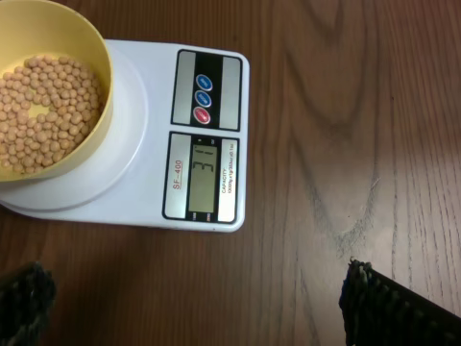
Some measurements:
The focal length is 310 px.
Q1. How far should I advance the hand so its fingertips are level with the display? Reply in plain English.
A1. Something like 14.3 centimeters.

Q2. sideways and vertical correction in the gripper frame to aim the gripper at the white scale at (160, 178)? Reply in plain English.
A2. You'd move 2.9 centimeters left and 3.5 centimeters down.

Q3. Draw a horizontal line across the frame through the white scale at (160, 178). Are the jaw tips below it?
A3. Yes.

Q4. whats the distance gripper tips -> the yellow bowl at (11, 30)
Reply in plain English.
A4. Distance is 21.9 centimeters.

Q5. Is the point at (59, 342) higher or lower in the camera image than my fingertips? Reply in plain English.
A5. In the camera image, the point at (59, 342) appears lower than the fingertips.

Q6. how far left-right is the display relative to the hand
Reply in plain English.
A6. Approximately 0.3 centimeters right.

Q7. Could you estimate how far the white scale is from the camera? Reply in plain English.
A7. Maybe 23.6 centimeters.

